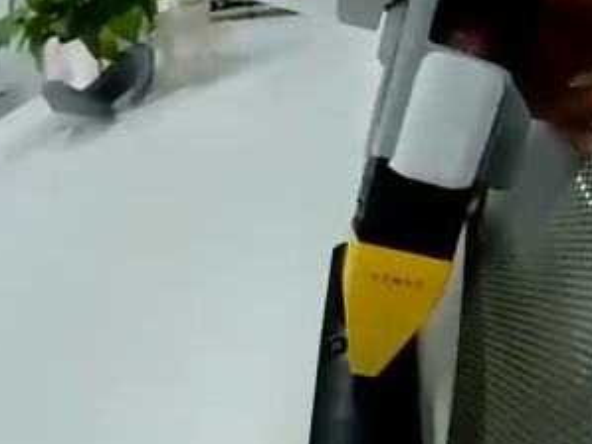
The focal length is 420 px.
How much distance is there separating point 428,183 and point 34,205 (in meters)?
0.39

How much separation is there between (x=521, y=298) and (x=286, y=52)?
668mm

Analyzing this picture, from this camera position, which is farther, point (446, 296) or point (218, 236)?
point (218, 236)

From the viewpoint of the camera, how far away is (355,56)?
2.101ft

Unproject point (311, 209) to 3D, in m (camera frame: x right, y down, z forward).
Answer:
(0.010, -0.008, 0.265)

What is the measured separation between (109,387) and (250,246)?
0.11 meters

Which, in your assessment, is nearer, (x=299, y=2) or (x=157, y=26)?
(x=299, y=2)

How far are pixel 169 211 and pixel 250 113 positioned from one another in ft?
0.62

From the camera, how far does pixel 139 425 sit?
151 mm

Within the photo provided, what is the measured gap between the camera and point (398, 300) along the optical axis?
108mm

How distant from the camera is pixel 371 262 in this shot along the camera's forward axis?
0.10m

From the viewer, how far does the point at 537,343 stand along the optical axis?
138 millimetres

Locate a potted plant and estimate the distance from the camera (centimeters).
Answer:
(92,4), 51.8 centimeters

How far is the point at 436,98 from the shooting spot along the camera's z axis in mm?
89

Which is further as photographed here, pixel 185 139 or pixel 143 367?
pixel 185 139

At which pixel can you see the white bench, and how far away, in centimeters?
(72, 365), 18.2 centimeters

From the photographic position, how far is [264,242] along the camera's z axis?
0.792 feet

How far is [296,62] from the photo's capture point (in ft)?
2.08

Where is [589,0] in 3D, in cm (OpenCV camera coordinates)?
(7.5, -6.7, 8.4)
